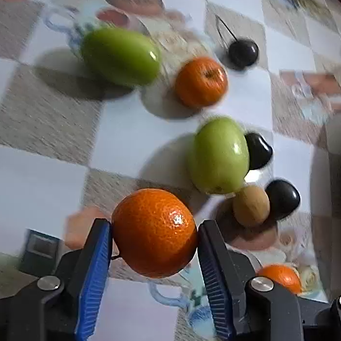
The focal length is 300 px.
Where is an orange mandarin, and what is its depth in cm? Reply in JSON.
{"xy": [155, 232], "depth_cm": 11.1}
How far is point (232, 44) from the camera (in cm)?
23.2
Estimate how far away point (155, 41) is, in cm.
22.6
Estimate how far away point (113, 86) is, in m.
0.202
